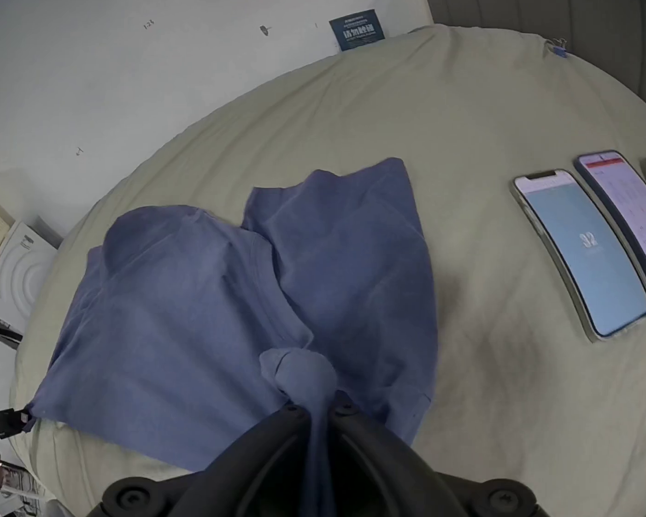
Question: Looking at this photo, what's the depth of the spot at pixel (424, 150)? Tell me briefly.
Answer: From the lens, the spot at pixel (424, 150) is about 24.0 cm away.

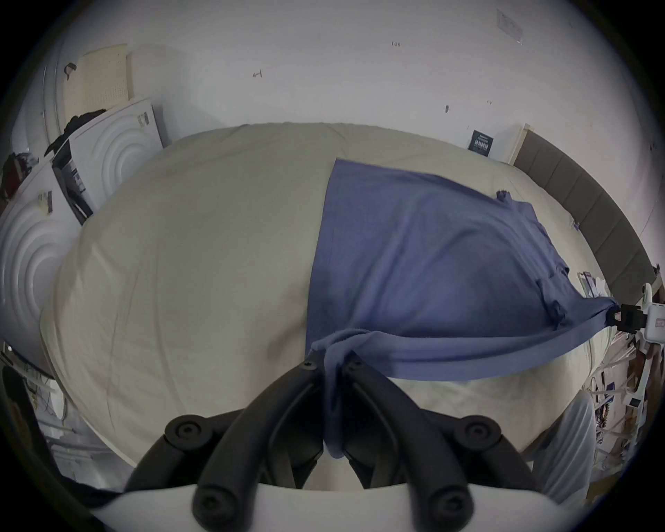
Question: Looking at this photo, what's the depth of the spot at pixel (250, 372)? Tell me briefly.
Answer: From the lens, the spot at pixel (250, 372) is about 16.3 cm away.

